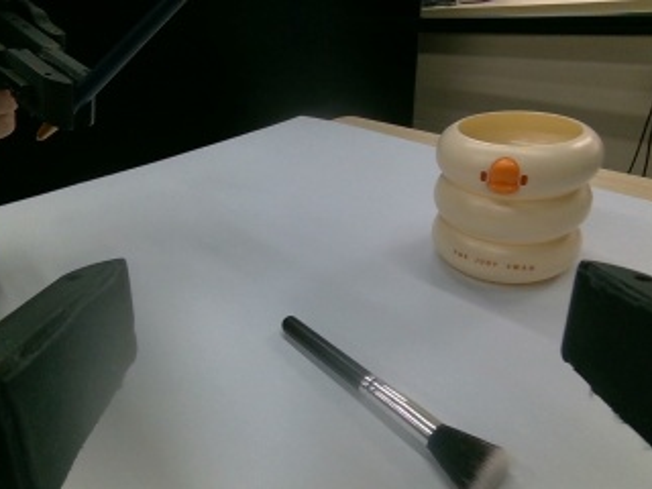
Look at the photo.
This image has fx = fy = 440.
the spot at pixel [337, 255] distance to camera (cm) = 36.2
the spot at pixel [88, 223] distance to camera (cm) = 45.6
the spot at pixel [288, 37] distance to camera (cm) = 101.5
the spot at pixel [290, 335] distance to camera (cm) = 27.8
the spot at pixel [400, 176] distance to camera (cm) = 49.4
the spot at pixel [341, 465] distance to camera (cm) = 20.6
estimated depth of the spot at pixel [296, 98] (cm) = 109.6
